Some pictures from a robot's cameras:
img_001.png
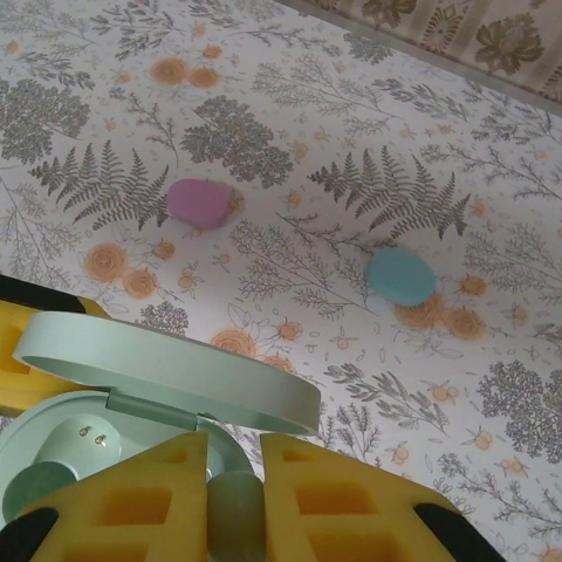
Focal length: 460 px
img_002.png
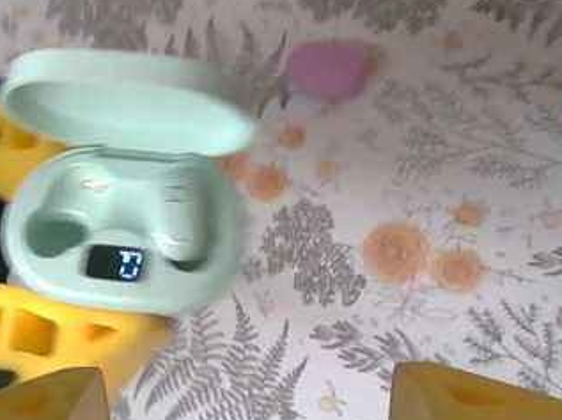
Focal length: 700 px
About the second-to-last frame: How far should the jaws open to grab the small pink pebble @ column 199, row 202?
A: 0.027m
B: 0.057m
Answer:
B
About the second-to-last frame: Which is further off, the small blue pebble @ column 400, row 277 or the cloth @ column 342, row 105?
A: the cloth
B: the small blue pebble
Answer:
A
